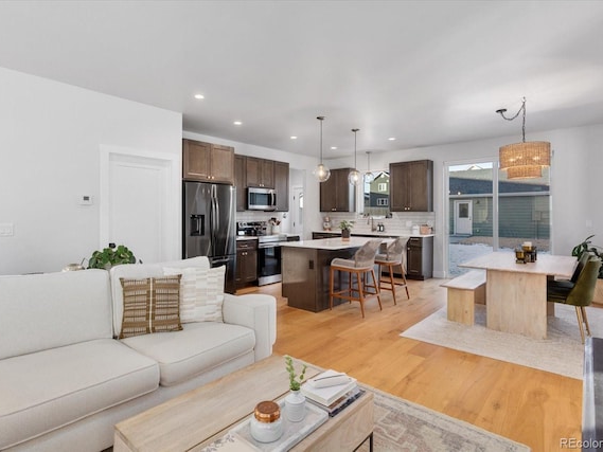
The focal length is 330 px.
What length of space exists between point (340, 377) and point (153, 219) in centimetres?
354

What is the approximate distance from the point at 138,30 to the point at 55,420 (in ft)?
8.55

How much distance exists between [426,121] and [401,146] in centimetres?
189

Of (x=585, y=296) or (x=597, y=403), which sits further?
(x=585, y=296)

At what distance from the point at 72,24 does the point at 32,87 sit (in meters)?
1.28

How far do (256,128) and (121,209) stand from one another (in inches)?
95.7

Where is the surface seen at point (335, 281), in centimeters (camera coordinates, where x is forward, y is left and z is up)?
(476, -47, -78)

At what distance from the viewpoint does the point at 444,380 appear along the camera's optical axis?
2.67 m

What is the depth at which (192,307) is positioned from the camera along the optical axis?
253cm

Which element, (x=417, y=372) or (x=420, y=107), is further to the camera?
(x=420, y=107)

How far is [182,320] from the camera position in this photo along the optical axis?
249 cm

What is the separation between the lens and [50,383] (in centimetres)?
159

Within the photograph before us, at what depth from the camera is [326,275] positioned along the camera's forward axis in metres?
4.63

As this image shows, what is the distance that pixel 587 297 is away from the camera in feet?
11.3

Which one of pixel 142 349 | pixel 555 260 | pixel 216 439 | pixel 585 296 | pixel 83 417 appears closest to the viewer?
pixel 216 439

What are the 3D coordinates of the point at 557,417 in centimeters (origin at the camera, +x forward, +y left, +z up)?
(220, -163, -122)

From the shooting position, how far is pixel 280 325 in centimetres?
394

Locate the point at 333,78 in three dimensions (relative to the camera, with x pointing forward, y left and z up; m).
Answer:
(3.43, -0.32, 1.50)

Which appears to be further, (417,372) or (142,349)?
(417,372)

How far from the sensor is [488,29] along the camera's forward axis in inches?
101

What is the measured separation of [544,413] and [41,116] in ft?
16.2

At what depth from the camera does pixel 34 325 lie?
6.52 ft

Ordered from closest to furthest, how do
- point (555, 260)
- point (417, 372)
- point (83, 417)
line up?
point (83, 417) → point (417, 372) → point (555, 260)
